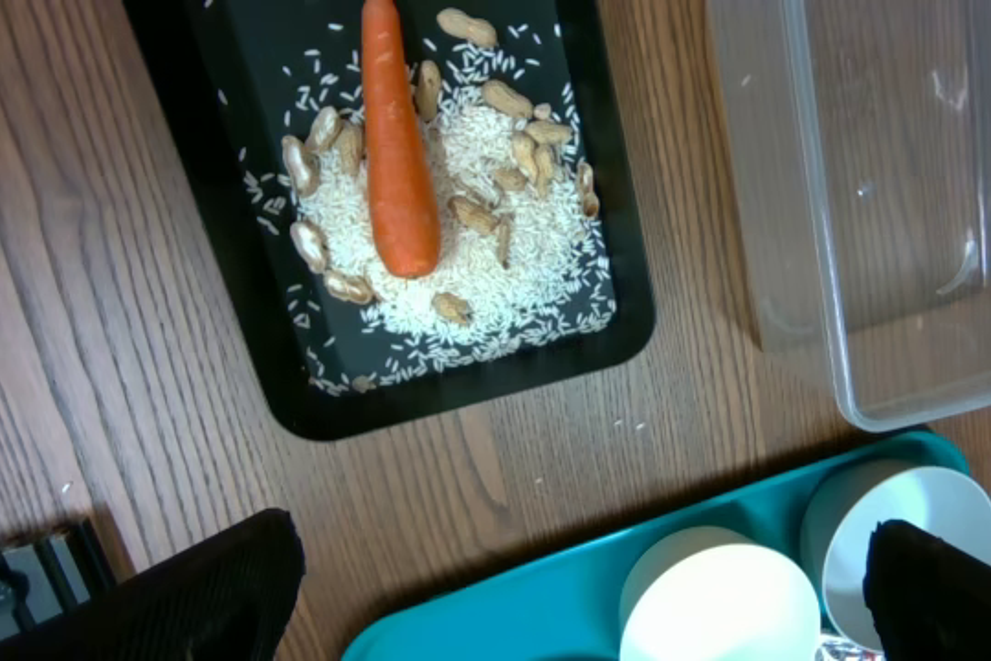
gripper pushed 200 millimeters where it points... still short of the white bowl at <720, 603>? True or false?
False.
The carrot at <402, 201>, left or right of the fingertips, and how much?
Relative to the jaws, the side-to-side position of the carrot at <402, 201> is 82 millimeters to the left.
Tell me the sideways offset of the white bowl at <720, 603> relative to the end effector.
Relative to the jaws, the side-to-side position of the white bowl at <720, 603> is 78 millimeters to the right.
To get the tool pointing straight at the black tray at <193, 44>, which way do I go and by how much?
The lateral and vertical move bringing the gripper in line with the black tray at <193, 44> is 175 millimeters to the left and 71 millimeters up.
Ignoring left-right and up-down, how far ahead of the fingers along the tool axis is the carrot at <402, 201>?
The axial distance from the jaws to the carrot at <402, 201> is 196 millimeters.
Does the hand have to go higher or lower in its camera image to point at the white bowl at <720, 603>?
Seen from the hand camera, aiming at the white bowl at <720, 603> calls for a shift down.
